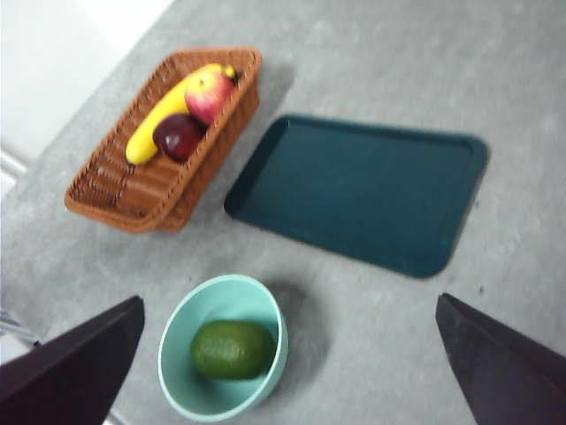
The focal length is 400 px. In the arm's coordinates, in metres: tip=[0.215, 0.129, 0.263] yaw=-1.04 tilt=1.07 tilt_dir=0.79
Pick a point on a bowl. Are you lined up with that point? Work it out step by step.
Bowl: at (181, 341)
Where the gripper would land if it went straight down: below the picture
Offset right in the picture ≈ -0.193 m
Offset up in the picture ≈ 0.074 m
Picture right, in the arm's axes = (cos(yaw), sin(yaw)) = (cos(-1.04), sin(-1.04)) = (0.506, -0.862)
Picture up, in the arm's axes = (-sin(yaw), cos(yaw)) = (0.862, 0.506)
Move = offset right × picture right + offset up × picture up = -0.193 × (0.506, -0.862) + 0.074 × (0.862, 0.506) = (-0.034, 0.204) m
New position = tip + move = (0.215, 0.129) + (-0.034, 0.204) = (0.181, 0.333) m
Distance to move = √((-0.034)² + 0.204²) = 0.207 m
Lined up (within 0.02 m)? 0.207 ≥ 0.02, so no
